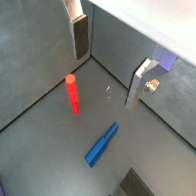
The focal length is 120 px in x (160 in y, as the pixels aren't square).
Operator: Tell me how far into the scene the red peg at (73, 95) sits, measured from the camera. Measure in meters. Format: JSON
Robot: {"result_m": 0.276}
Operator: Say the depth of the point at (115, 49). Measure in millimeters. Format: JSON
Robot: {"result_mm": 393}
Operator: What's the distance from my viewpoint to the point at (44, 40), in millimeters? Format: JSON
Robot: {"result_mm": 348}
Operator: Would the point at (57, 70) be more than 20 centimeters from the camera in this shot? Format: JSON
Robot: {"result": true}
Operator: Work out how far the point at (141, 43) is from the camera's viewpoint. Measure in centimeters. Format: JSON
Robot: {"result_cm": 34.8}
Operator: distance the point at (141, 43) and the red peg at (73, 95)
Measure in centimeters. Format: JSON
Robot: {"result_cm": 23.1}
